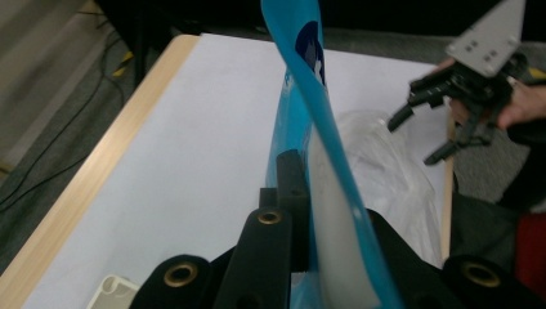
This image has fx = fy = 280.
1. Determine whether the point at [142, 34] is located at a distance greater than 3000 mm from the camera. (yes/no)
no
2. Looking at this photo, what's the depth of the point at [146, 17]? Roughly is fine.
1373 mm
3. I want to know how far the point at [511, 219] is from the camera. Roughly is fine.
445 mm
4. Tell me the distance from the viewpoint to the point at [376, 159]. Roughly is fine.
418 mm
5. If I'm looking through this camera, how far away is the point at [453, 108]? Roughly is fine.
356 mm
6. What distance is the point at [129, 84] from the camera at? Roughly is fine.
1531 mm
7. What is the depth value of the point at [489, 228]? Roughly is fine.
431 mm
